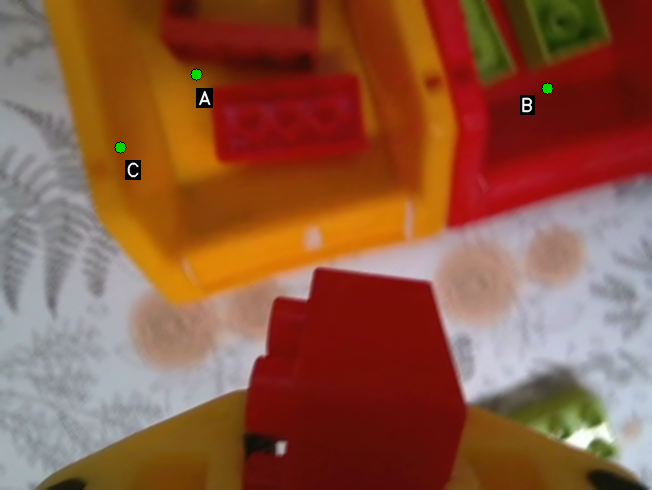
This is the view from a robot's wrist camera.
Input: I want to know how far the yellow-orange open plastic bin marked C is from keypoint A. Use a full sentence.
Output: The real-world distance between the yellow-orange open plastic bin marked C and keypoint A is approximately 79 mm.
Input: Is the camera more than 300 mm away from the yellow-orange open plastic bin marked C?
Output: No
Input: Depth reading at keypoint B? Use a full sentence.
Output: Along the camera's viewing axis, keypoint B is 247 mm out.
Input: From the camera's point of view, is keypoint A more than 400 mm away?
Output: No
